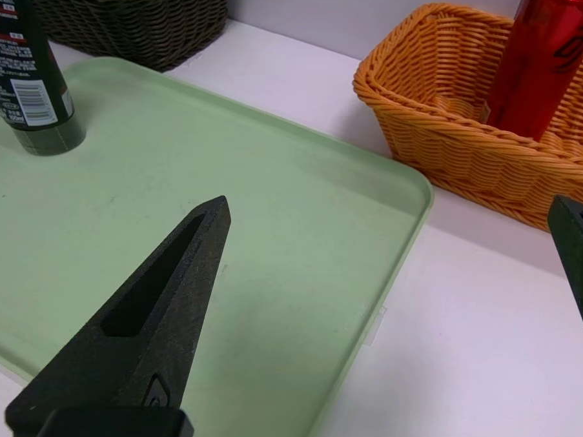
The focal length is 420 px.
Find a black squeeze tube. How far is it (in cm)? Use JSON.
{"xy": [5, 70], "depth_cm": 29.4}
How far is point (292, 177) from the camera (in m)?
0.348
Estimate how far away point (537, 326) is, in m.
0.278
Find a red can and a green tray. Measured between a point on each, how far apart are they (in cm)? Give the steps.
Red can: at (544, 56), depth ≈ 29.3 cm
Green tray: at (129, 205), depth ≈ 31.5 cm
Gap across the image ≈ 32.1 cm
Depth gap = 31.5 - 29.3 = 2.2 cm
Total distance = √(gap across the image² + depth gap²) = √(32.1² + 2.2²) = 32.2 cm
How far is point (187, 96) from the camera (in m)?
0.410
